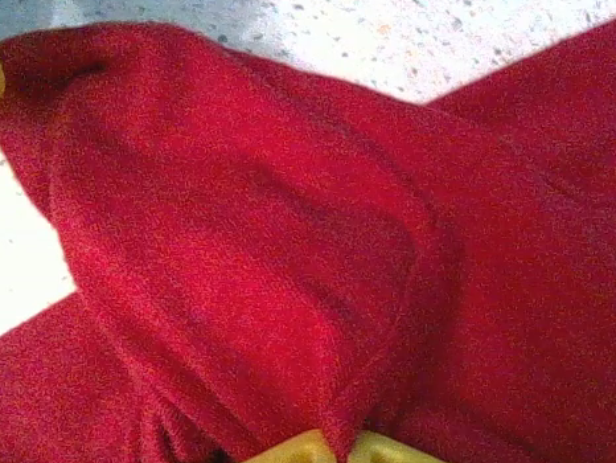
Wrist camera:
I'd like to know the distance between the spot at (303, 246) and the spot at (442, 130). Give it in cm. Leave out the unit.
5
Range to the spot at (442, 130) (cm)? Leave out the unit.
14
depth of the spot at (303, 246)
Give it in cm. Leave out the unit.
12
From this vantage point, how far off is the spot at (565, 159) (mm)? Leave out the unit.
151
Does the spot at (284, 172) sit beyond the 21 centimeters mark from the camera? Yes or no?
No.
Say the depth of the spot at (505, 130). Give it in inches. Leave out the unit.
6
